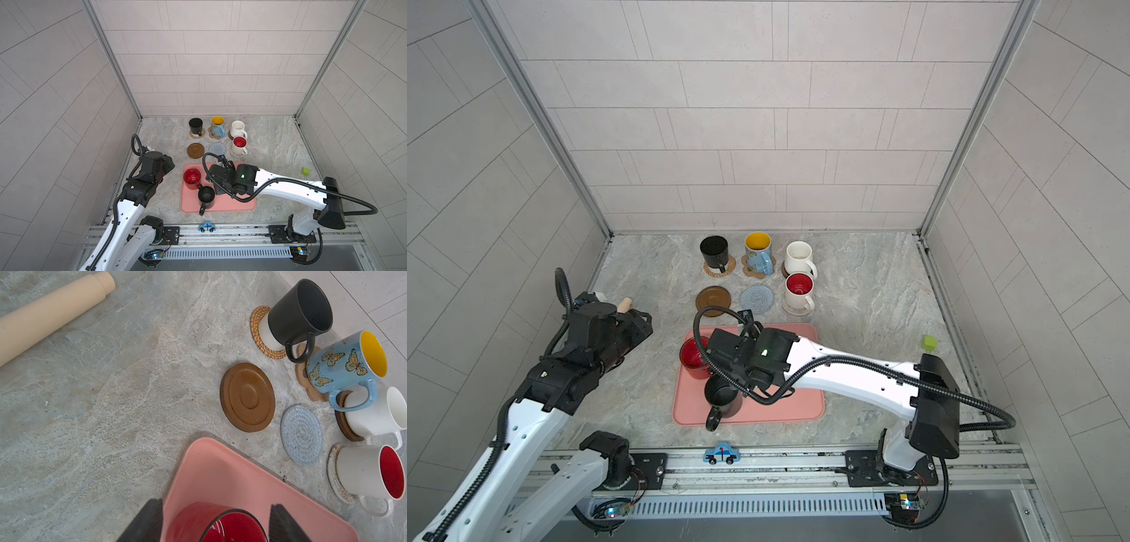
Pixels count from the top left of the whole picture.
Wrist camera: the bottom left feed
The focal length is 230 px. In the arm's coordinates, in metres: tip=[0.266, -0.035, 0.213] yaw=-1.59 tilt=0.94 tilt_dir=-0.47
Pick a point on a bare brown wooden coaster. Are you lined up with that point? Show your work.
Bare brown wooden coaster: pixel (246, 397)
Where the gripper would land, going straight down: (119, 485)
Error right in the image ≈ 0.184 m
Error up in the image ≈ 0.121 m
Image right, in the arm's axes = (cos(yaw), sin(yaw)) = (cos(-1.59), sin(-1.59)) = (-0.019, -1.000)
Image up, in the arm's axes = (-sin(yaw), cos(yaw)) = (1.000, -0.019)
Move = error right · image right + error up · image up = 0.184 · (-0.019, -1.000) + 0.121 · (1.000, -0.019) = (0.118, -0.186) m
New position = tip + move = (0.266, -0.035) + (0.118, -0.186) = (0.384, -0.221) m
Distance to move = √(0.118² + (-0.186)²) = 0.220 m
Lined up (within 0.02 m)? 0.220 ≥ 0.02, so no
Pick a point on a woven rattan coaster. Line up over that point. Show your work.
Woven rattan coaster: pixel (256, 319)
Where the gripper would land, going straight down: (119, 485)
Error right in the image ≈ 0.214 m
Error up in the image ≈ 0.271 m
Image right, in the arm's axes = (cos(yaw), sin(yaw)) = (cos(-1.59), sin(-1.59)) = (-0.019, -1.000)
Image up, in the arm's axes = (-sin(yaw), cos(yaw)) = (1.000, -0.019)
Move = error right · image right + error up · image up = 0.214 · (-0.019, -1.000) + 0.271 · (1.000, -0.019) = (0.267, -0.219) m
New position = tip + move = (0.266, -0.035) + (0.267, -0.219) = (0.533, -0.254) m
Distance to move = √(0.267² + (-0.219)²) = 0.345 m
Lined up before moving (within 0.02 m)? 0.345 ≥ 0.02, so no
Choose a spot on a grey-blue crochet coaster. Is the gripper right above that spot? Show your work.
Grey-blue crochet coaster: pixel (301, 435)
Where the gripper would land, going straight down: (119, 485)
Error right in the image ≈ 0.308 m
Error up in the image ≈ 0.070 m
Image right, in the arm's axes = (cos(yaw), sin(yaw)) = (cos(-1.59), sin(-1.59)) = (-0.019, -1.000)
Image up, in the arm's axes = (-sin(yaw), cos(yaw)) = (1.000, -0.019)
Move = error right · image right + error up · image up = 0.308 · (-0.019, -1.000) + 0.070 · (1.000, -0.019) = (0.064, -0.309) m
New position = tip + move = (0.266, -0.035) + (0.064, -0.309) = (0.330, -0.344) m
Distance to move = √(0.064² + (-0.309)²) = 0.316 m
Lined up (within 0.02 m)? 0.316 ≥ 0.02, so no
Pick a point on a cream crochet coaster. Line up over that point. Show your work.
Cream crochet coaster: pixel (333, 473)
Where the gripper would land, going straight down: (119, 485)
Error right in the image ≈ 0.389 m
Error up in the image ≈ 0.006 m
Image right, in the arm's axes = (cos(yaw), sin(yaw)) = (cos(-1.59), sin(-1.59)) = (-0.019, -1.000)
Image up, in the arm's axes = (-sin(yaw), cos(yaw)) = (1.000, -0.019)
Move = error right · image right + error up · image up = 0.389 · (-0.019, -1.000) + 0.006 · (1.000, -0.019) = (-0.001, -0.389) m
New position = tip + move = (0.266, -0.035) + (-0.001, -0.389) = (0.265, -0.424) m
Distance to move = √((-0.001)² + (-0.389)²) = 0.389 m
Lined up before moving (within 0.02 m)? 0.389 ≥ 0.02, so no
